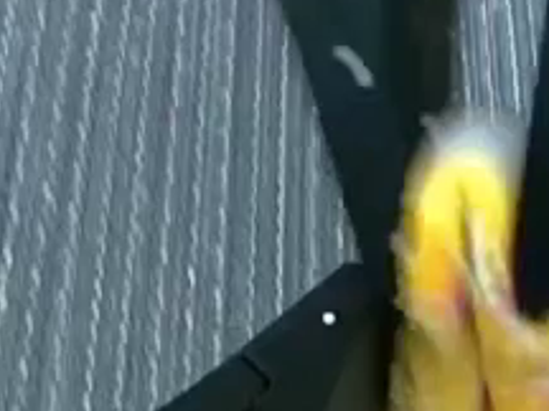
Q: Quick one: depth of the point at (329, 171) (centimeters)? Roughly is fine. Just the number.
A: 22
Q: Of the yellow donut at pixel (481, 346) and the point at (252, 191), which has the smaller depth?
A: yellow donut at pixel (481, 346)
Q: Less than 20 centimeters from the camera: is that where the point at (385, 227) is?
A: yes
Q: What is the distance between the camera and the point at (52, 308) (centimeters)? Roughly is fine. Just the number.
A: 20
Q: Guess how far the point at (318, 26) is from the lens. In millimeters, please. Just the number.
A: 81
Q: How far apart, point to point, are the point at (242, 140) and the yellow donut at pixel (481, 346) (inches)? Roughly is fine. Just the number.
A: 5
